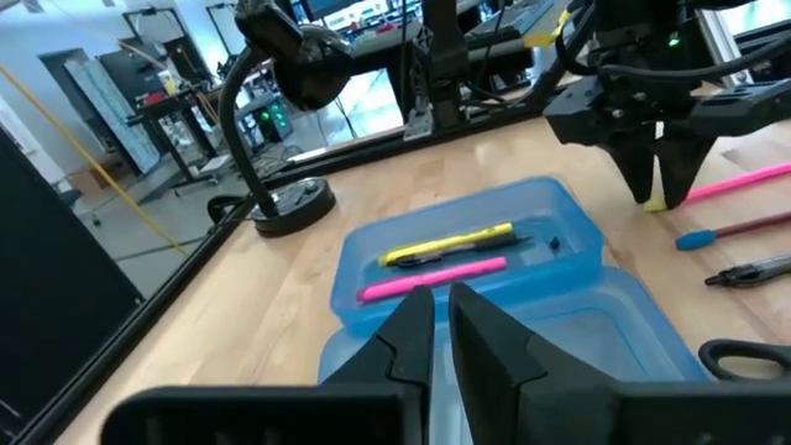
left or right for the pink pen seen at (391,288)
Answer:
Hmm, left.
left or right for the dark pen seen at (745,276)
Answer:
Hmm, right.
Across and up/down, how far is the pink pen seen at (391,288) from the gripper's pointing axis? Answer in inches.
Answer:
Shift 0.7 inches left and 4.8 inches down.
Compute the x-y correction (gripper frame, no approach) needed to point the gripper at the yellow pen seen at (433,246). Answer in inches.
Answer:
It's 0.9 inches right and 3.8 inches down.
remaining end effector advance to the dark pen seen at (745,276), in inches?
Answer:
Around 5.4 inches to go.
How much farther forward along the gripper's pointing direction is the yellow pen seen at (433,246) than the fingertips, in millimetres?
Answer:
Around 271 millimetres to go.
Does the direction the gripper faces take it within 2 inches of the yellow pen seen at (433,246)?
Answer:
no
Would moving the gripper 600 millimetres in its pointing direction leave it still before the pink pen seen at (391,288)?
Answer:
no
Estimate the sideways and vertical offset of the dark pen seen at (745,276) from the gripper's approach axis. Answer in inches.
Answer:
The gripper should go 8.5 inches right and 2.5 inches down.
